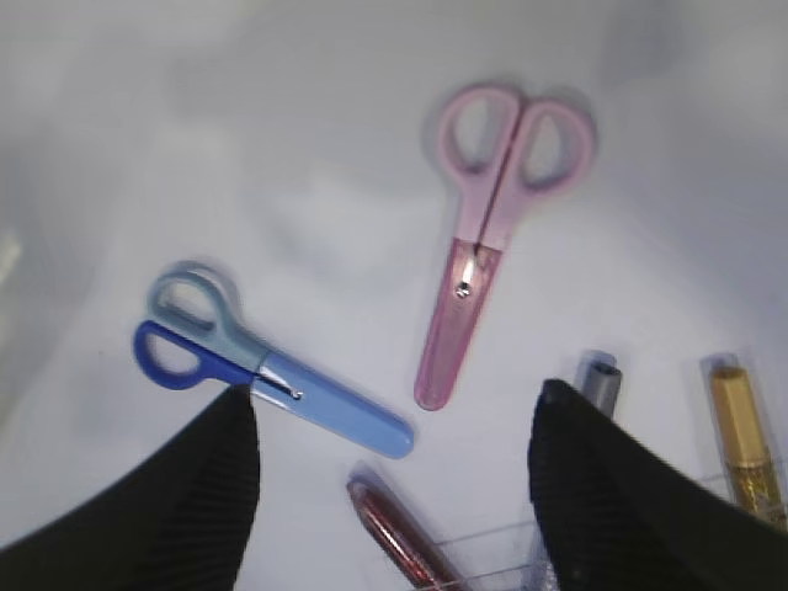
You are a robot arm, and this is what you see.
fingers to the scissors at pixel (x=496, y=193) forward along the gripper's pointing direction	10.1 cm.
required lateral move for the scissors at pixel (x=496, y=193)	Right.
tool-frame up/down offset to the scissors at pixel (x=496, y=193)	Up by 1.1 cm.
